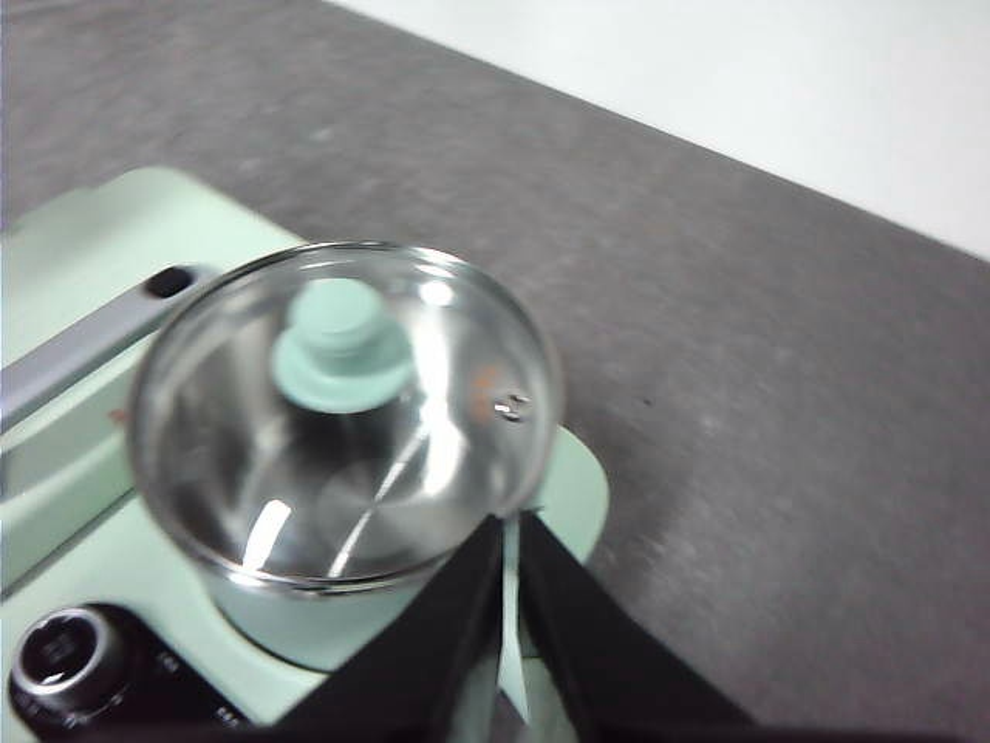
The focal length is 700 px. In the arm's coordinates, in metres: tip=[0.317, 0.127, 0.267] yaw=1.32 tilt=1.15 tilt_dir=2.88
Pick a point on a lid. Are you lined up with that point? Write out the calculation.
Lid: at (351, 401)
Going straight down, the gripper lands: below the image
Error right in the image ≈ -0.051 m
Error up in the image ≈ 0.092 m
Image right, in the arm's axes = (cos(yaw), sin(yaw)) = (cos(1.32), sin(1.32)) = (0.248, 0.969)
Image up, in the arm's axes = (-sin(yaw), cos(yaw)) = (-0.969, 0.248)
Move = error right · image right + error up · image up = -0.051 · (0.248, 0.969) + 0.092 · (-0.969, 0.248) = (-0.102, -0.027) m
Goal = tip + move = (0.317, 0.127) + (-0.102, -0.027) = (0.215, 0.100) m
Distance to move = √((-0.102)² + (-0.027)²) = 0.106 m
Lined up (within 0.02 m)? 0.106 ≥ 0.02, so no
